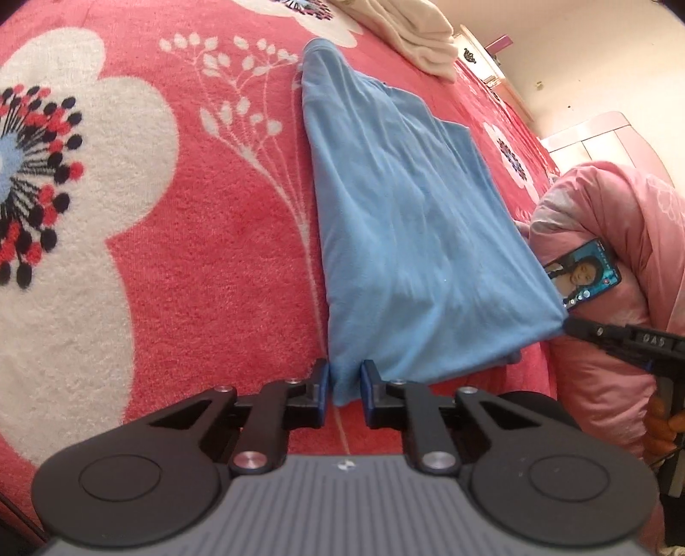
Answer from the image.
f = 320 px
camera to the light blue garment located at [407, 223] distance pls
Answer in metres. The light blue garment located at [407, 223] sits about 0.210 metres away.
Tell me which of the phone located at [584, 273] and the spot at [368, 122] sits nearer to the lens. It looks like the spot at [368, 122] is nearer.
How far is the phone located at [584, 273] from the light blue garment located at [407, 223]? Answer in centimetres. I'd say 32.3 centimetres.
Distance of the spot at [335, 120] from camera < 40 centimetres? Yes
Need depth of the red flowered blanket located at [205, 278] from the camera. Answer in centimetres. Approximately 14.0 centimetres.
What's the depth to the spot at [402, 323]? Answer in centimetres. Roughly 17.8 centimetres from the viewpoint.
